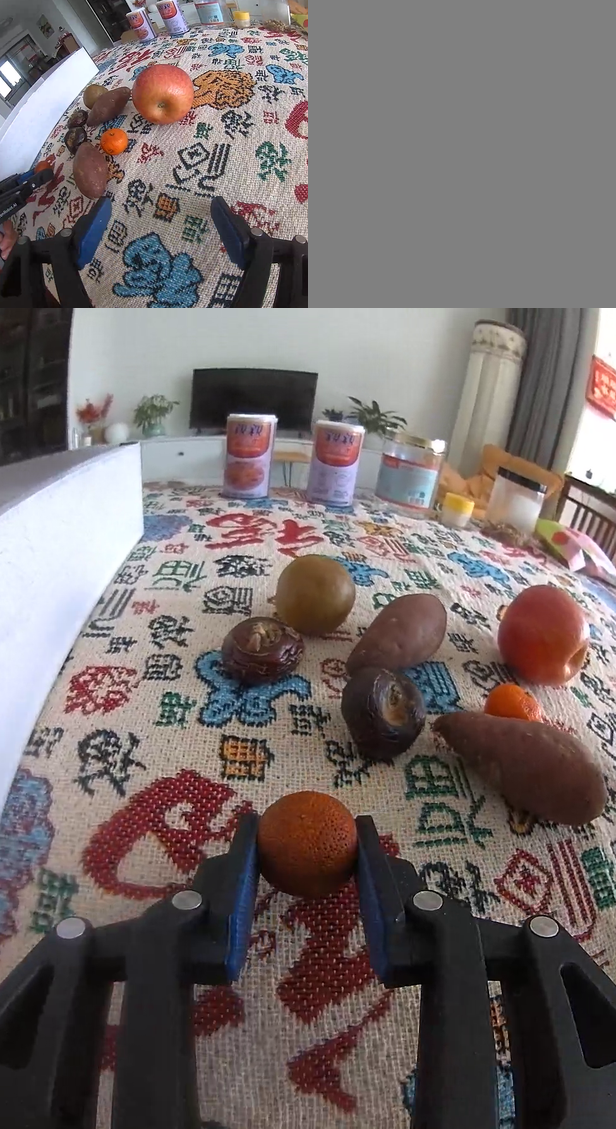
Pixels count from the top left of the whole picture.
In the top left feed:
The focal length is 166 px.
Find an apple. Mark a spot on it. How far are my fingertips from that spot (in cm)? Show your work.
Where the fingertips would meet: at (161, 201), depth ≈ 12.9 cm
Apple: at (163, 93), depth ≈ 14.9 cm
Forward = object depth - fingertip depth = 14.9 - 12.9 = 2.0 cm
Right of the fingertips ≈ 0.2 cm
Down from the fingertips ≈ -9.4 cm
Straight-line distance = √(forward² + right² + down²) = √(2.0² + 0.2² + (-9.4)²) = 9.6 cm
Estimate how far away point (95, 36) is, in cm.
351.1
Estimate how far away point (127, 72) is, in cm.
33.3
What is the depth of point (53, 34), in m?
3.046
